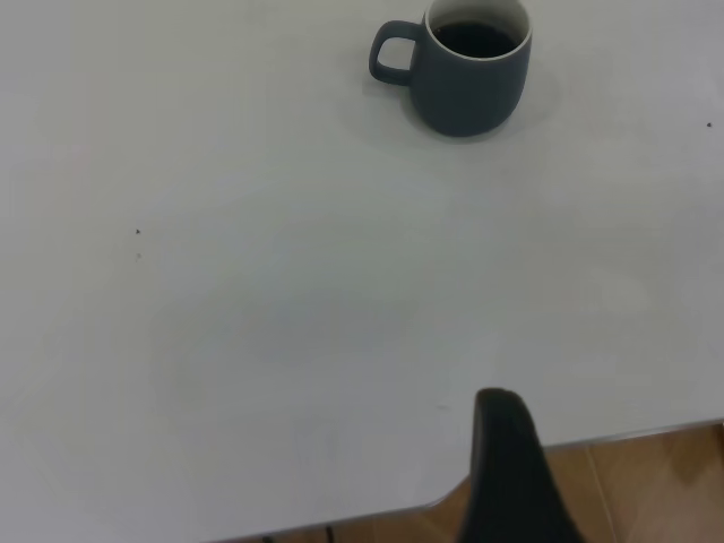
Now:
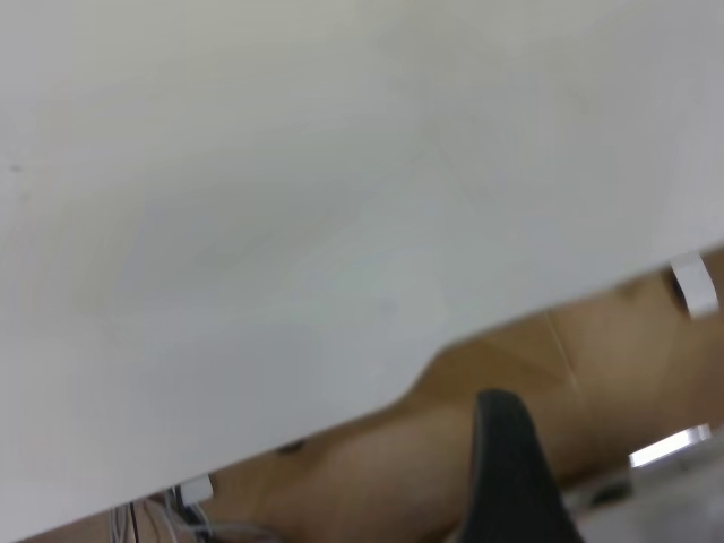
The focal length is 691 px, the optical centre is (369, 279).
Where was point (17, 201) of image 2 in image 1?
[136, 259]
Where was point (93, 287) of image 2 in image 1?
[182, 344]
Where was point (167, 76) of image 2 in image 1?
[287, 178]
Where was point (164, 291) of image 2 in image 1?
[243, 358]
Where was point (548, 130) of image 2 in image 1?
[622, 277]
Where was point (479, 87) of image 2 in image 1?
[560, 229]
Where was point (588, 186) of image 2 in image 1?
[656, 334]
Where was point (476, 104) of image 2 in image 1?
[556, 243]
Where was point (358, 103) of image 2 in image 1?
[447, 225]
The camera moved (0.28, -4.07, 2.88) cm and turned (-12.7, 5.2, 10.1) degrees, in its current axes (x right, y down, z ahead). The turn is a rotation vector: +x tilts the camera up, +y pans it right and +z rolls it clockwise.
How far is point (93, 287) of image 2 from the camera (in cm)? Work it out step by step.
Match in image 1: (182, 344)
Lens distortion: small
Corrected for the turn = (182, 344) rotated by (12.7, -5.2, -10.1) degrees = (114, 229)
Disparity in y = 229 - 287 = -58 px
Pixels from centre = 229 - 279 = -50 px
Depth = (focal length * move down - pixels from centre * move ahead) / disparity = (691 * (-4.07) - (-50) * 2.88) / (-58) = (-2812.37 - (-144)) / (-58) = -2668.37 / (-58) = 46.0 cm
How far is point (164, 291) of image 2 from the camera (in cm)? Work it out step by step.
Match in image 1: (243, 358)
Lens distortion: small
Corrected for the turn = (243, 358) rotated by (12.7, -5.2, -10.1) degrees = (180, 232)
Disparity in y = 232 - 291 = -59 px
Pixels from centre = 232 - 279 = -47 px
Depth = (focal length * move down - pixels from centre * move ahead) / disparity = (691 * (-4.07) - (-47) * 2.88) / (-59) = (-2812.37 - (-135.36)) / (-59) = -2677.01 / (-59) = 45.4 cm
